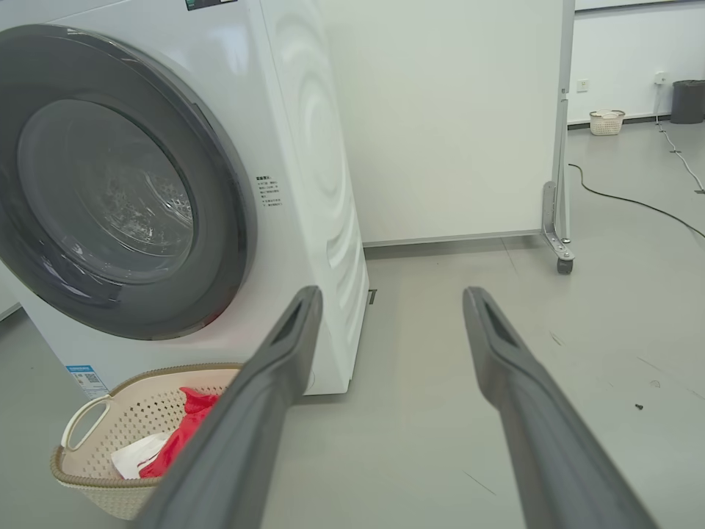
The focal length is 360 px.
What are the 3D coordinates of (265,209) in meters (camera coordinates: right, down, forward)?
(-0.127, -0.079, 0.546)

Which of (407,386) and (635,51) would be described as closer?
(407,386)

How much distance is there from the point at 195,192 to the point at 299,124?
0.620 ft

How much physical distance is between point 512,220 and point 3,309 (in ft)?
5.128

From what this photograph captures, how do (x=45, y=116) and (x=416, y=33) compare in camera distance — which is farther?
(x=416, y=33)

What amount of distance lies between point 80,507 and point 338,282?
594 millimetres

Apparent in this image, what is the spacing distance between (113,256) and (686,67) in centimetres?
411.3

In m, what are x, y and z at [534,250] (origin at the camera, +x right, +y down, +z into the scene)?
(0.576, -0.044, 1.120)

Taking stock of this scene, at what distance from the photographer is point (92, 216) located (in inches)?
24.38

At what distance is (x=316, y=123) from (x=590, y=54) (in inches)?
133.65

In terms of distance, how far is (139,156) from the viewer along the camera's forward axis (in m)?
0.550

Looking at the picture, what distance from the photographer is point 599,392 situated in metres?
0.599

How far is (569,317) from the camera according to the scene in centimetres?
80.1

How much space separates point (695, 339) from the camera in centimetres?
65.3

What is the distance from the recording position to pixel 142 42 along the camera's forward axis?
1.546ft

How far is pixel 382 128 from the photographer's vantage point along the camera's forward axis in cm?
100.0

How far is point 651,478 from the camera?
44.9cm

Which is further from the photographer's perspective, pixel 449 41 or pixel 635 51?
pixel 635 51

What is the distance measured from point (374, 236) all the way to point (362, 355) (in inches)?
18.04

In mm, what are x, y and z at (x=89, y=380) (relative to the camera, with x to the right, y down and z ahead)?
(-558, 247, 774)

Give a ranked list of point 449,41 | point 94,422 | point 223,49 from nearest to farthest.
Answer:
point 223,49, point 94,422, point 449,41

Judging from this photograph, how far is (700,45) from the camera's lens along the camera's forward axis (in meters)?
2.619

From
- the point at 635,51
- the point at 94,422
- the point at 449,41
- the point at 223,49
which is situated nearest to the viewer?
the point at 223,49
